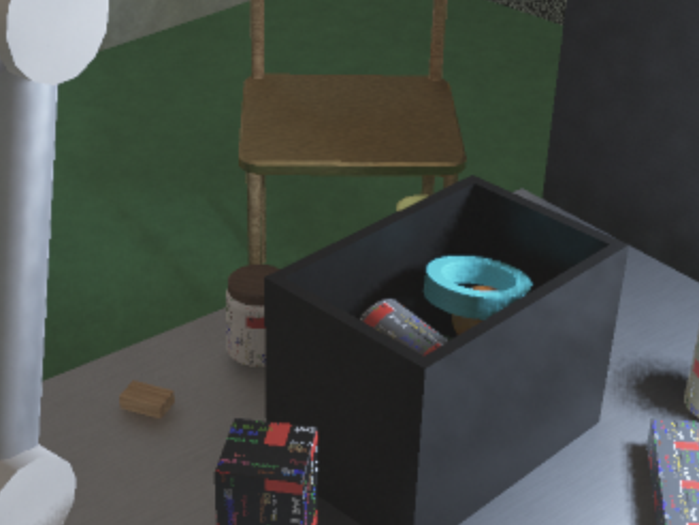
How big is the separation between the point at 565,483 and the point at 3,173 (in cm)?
67.0

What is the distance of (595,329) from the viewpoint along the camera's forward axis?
132.0 centimetres

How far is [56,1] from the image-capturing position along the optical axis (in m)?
0.887

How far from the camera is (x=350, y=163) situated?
253.8cm

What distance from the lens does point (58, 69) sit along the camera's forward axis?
0.909 meters

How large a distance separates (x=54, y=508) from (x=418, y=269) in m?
0.491

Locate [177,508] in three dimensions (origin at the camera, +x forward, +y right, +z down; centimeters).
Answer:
(128.0, -16.7, 23.9)

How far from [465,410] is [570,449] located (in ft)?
0.751

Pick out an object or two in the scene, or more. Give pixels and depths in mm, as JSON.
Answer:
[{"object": "block", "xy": [145, 400], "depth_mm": 1401}]

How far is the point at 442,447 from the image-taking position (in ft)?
3.895

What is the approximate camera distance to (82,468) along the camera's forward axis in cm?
132.8

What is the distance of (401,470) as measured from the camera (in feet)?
3.901

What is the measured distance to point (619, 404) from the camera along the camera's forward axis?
1.443m

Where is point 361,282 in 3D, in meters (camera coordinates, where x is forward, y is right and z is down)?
(1.324, 0.012, 0.020)
